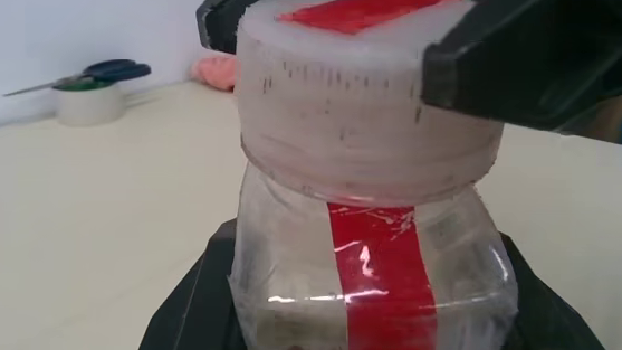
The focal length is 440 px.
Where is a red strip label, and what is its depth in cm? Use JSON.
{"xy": [391, 310], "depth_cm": 5.6}
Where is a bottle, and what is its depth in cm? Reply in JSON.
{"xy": [373, 285], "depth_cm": 5.7}
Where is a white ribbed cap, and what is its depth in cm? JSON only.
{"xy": [338, 125], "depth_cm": 5.6}
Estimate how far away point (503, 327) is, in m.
0.060
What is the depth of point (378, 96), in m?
0.054
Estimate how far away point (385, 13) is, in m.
0.063
